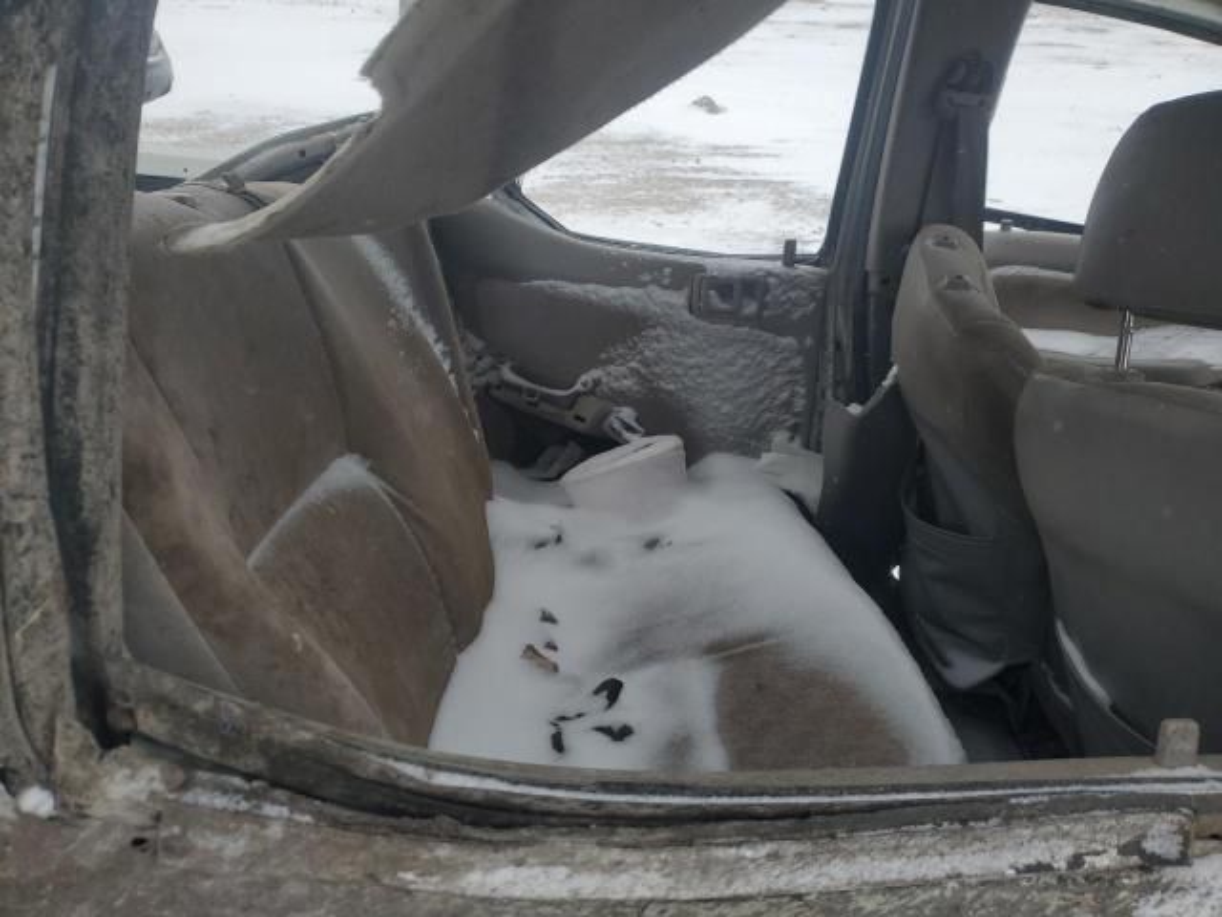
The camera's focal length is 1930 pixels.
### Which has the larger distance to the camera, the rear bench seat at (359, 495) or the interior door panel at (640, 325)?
the interior door panel

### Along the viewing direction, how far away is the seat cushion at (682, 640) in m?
about 2.29 m

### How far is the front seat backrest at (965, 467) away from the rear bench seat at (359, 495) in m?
about 0.76 m

